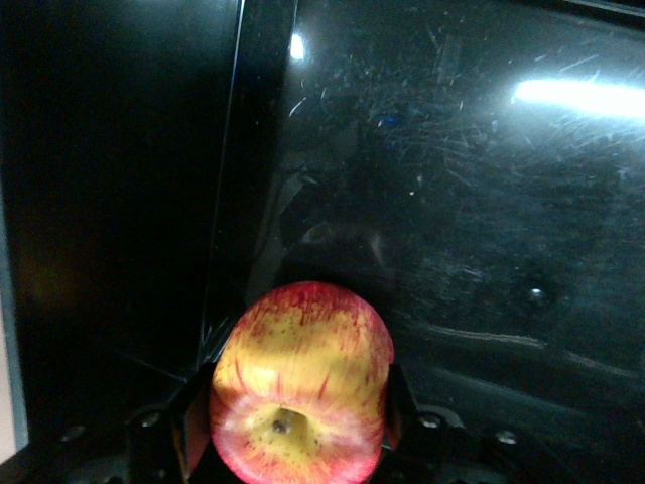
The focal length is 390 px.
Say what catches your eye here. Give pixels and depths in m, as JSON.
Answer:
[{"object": "apple", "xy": [300, 388], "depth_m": 0.124}]

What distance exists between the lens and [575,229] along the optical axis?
15.7 cm

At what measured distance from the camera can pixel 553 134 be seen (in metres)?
0.146

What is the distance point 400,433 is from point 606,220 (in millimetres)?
116

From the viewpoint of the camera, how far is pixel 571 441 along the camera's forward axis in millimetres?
191

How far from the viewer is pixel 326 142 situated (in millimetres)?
162

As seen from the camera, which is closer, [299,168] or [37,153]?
[37,153]

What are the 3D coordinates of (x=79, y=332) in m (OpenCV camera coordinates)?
(-0.074, 0.026, 0.116)

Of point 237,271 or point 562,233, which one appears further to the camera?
point 237,271

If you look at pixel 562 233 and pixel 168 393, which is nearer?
pixel 562 233

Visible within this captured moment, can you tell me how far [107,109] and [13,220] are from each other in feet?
0.119

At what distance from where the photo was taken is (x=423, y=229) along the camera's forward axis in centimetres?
16.8

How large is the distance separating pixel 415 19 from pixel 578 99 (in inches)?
2.61

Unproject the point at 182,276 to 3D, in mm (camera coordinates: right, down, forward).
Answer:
(-62, 13, 168)

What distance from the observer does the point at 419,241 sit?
170mm

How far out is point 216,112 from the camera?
15.5cm

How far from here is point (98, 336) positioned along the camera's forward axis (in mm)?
126

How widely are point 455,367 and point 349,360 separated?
0.084 meters
